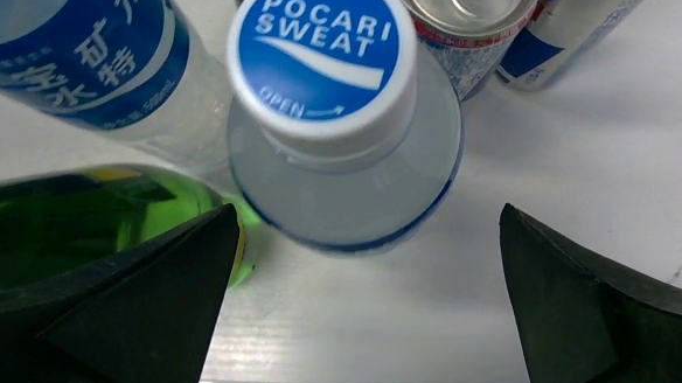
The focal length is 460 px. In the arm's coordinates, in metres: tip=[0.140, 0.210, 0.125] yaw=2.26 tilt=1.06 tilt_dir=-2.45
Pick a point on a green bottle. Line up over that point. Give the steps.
Green bottle: at (63, 221)
Going straight down, the gripper lands at: (367, 220)
Error right in the picture ≈ -0.094 m
Error up in the picture ≈ -0.001 m
Picture right, in the arm's axes = (cos(yaw), sin(yaw)) = (cos(2.26), sin(2.26)) = (-0.636, 0.772)
Picture up, in the arm's axes = (-sin(yaw), cos(yaw)) = (-0.772, -0.636)
Move = error right × picture right + error up × picture up = -0.094 × (-0.636, 0.772) + (-0.001) × (-0.772, -0.636) = (0.061, -0.072) m
Target = tip + move = (0.140, 0.210) + (0.061, -0.072) = (0.201, 0.138) m
Distance to move = √(0.061² + (-0.072)²) = 0.094 m
Lined up already (within 0.02 m)? 0.094 ≥ 0.02, so no
